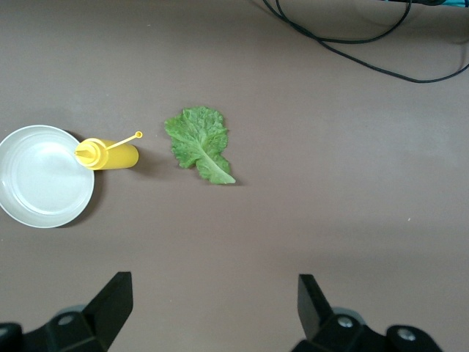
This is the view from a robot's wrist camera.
### Which is at less depth: the yellow mustard bottle located at (110, 154) or the green lettuce leaf located at (200, 144)? Reply in plain English.
the yellow mustard bottle

### Tell me how wide the green lettuce leaf located at (200, 144) is. Reply in plain English.
Around 10.9 cm, I'd say.

### what is distance between the yellow mustard bottle located at (110, 154) and the green lettuce leaf located at (200, 144)
Reply in plain English.
Roughly 16.6 cm.

### How far away does the beige plate located at (45, 176) sit from the point where this was shot? Reply in plain English.
Close to 55.6 cm.

